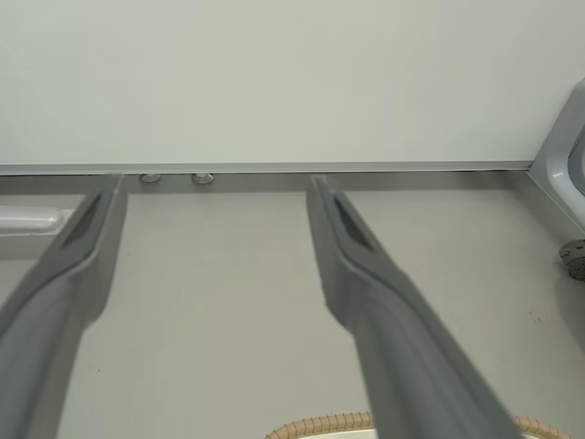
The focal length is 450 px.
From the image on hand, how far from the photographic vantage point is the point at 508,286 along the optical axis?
0.721 metres

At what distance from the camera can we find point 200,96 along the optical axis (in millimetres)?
598

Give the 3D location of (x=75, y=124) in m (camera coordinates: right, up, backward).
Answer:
(-0.301, 0.132, -0.583)

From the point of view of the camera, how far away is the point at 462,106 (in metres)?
0.711

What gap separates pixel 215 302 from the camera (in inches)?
23.92

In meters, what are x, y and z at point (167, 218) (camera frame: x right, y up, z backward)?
(-0.194, 0.000, -0.697)

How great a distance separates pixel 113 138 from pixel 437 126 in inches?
19.24

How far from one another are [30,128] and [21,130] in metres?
0.014

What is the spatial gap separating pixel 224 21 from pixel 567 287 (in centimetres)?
61.6

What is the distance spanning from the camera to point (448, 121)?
2.380 feet

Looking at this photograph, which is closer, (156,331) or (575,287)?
(156,331)

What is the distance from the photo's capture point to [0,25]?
46.5 cm

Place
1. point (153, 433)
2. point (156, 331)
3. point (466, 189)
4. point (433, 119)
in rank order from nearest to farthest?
point (153, 433) < point (156, 331) < point (433, 119) < point (466, 189)

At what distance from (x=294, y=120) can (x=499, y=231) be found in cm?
38.8

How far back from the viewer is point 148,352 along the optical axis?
1.778 ft

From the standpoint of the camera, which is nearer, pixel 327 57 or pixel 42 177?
pixel 327 57

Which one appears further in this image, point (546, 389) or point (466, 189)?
point (466, 189)

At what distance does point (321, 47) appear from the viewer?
23.16 inches

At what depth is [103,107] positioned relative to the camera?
1.890ft

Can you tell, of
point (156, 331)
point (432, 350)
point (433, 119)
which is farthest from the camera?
point (433, 119)

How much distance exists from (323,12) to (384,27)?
87 mm

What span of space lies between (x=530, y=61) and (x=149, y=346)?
25.48 inches

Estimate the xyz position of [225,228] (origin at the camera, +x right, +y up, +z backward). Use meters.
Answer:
(-0.104, -0.014, -0.704)
